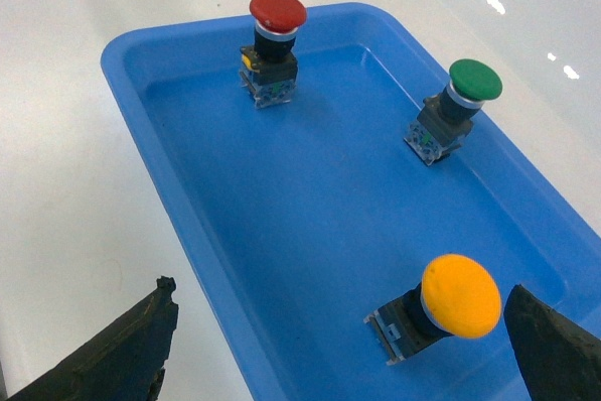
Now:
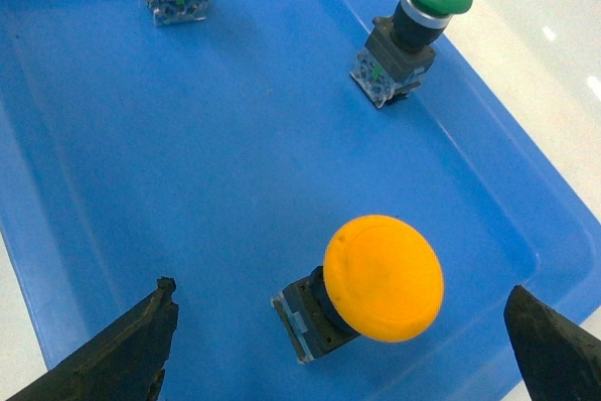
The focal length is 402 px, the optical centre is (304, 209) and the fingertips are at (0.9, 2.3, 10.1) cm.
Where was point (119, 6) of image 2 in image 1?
[228, 95]
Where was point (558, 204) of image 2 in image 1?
[579, 239]
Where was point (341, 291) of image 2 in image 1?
[436, 305]
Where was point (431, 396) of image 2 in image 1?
[488, 391]
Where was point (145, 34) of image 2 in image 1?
[248, 115]
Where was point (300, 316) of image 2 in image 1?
[394, 327]
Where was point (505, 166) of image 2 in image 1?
[533, 209]
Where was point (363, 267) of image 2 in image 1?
[449, 289]
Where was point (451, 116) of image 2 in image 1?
[486, 169]
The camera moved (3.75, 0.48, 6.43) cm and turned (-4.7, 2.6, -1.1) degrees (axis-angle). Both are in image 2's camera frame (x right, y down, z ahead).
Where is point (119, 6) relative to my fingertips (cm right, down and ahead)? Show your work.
Match in image 1: (228, 95)
Lens distortion: small
With the camera's turn undone = (228, 95) rotated by (4.7, -2.6, 1.1) degrees = (209, 55)
Shift in x = 209 − 119 = 90 px
Pixels from centre = 209 − 304 = -95 px
Depth = (focal length × move right − pixels from centre × move ahead) ÷ shift = (402 × 3.75 − (-95) × 6.43) ÷ 90 = (1507.5 − (-610.85)) ÷ 90 = 2118.35 ÷ 90 = 23.5 cm
Right of the camera ≈ -10.9 cm
Down from the camera ≈ -12.0 cm
From the fingertips = (right, down, depth) − fingertips = (-10.9, -12.0, 23.5) − (0.9, 2.3, 10.1) = (-11.8, -14.3, 13.4) cm
Between the fingers? no
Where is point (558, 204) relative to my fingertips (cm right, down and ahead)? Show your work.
Match in image 1: (579, 239)
Lens distortion: small
With the camera's turn undone = (579, 239) rotated by (4.7, -2.6, 1.1) degrees = (552, 211)
Shift in y = 211 − 204 = 7 px, too small to triangulate
Depth by eye ≈ 22.1 cm
Right of the camera = (x − centre x) × depth ÷ focal length = (558 − 304) × 22.1 ÷ 402 = 14.0 cm
Down from the camera = (y − centre y) × depth ÷ focal length = (204 − 209) × 22.1 ÷ 402 = -0.3 cm
From the fingertips = (right, down, depth) − fingertips = (14.0, -0.3, 22.1) − (0.9, 2.3, 10.1) = (13.1, -2.6, 12.0) cm
Between the fingers? no
